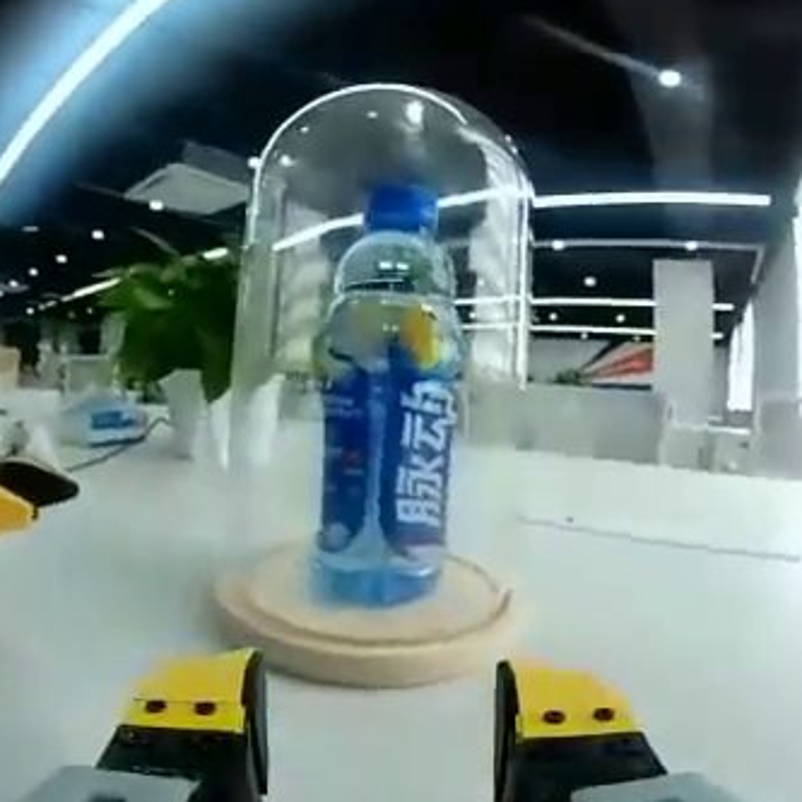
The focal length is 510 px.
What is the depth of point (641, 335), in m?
4.611
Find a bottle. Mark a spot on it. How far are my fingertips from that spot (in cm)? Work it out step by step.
Where the fingertips would meet: at (424, 622), depth ≈ 12.8 cm
Bottle: at (391, 338), depth ≈ 22.8 cm
Ahead = object depth - fingertip depth = 22.8 - 12.8 = 10.0 cm
Right of the fingertips ≈ -0.7 cm
Down from the fingertips ≈ -9.0 cm
Straight-line distance = √(ahead² + right² + down²) = √(10.0² + (-0.7)² + (-9.0)²) = 13.5 cm
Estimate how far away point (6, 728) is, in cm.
11.1
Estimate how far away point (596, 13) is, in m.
1.877
